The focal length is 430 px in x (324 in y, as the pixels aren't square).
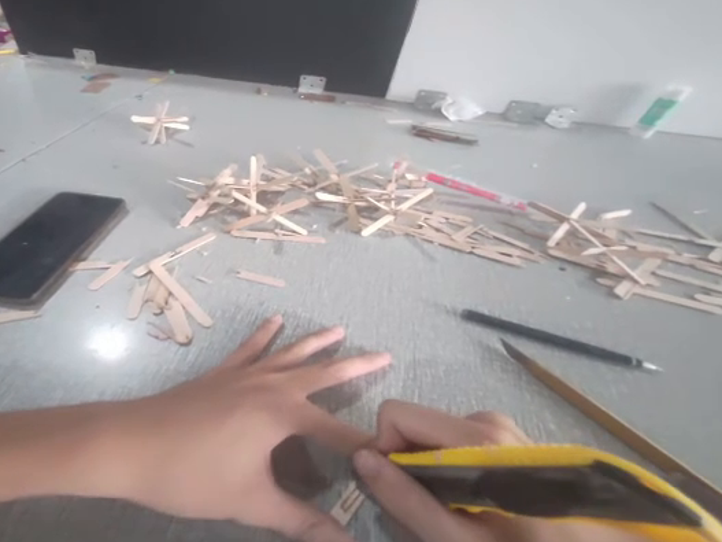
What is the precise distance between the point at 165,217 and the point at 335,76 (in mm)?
528

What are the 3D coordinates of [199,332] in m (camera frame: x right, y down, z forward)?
(-0.121, 0.061, 0.323)

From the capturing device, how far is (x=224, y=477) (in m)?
0.225

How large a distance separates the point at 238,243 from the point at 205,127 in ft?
1.026

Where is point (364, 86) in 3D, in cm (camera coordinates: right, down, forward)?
(1.4, -44.0, 73.0)

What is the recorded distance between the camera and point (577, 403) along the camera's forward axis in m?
0.357

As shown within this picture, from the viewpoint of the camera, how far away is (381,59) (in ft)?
2.238

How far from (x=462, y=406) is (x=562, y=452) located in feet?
0.501

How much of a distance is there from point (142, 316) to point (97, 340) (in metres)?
0.036

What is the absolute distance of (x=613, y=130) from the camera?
2.526ft

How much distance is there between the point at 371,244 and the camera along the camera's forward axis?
432 millimetres

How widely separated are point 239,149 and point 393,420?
45.4 centimetres

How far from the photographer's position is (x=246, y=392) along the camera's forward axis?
252mm

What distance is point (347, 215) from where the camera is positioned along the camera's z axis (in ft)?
1.476

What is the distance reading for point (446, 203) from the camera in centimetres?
51.2

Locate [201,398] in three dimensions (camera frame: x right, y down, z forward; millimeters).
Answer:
(-87, 90, 243)

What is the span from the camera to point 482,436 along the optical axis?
0.764 feet

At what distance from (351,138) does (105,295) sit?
44.2 cm

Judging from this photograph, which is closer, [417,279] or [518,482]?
[518,482]
